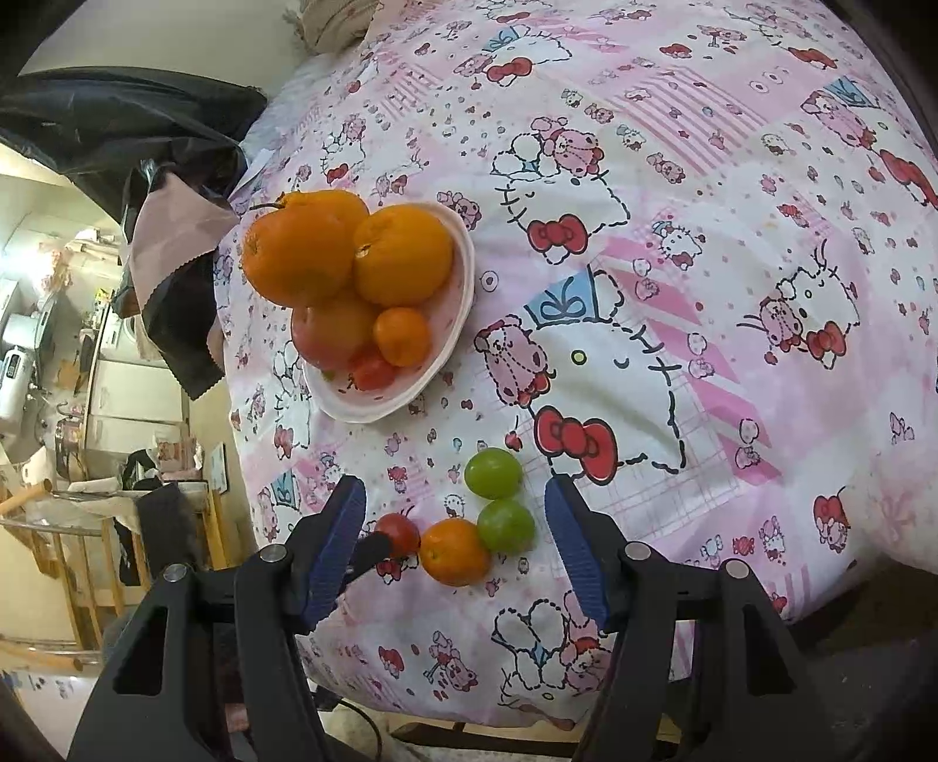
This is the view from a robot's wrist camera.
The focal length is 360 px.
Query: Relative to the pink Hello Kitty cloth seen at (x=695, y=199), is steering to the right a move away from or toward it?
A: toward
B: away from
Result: A: toward
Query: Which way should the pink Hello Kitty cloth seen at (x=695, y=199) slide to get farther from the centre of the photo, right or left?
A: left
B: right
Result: B: right
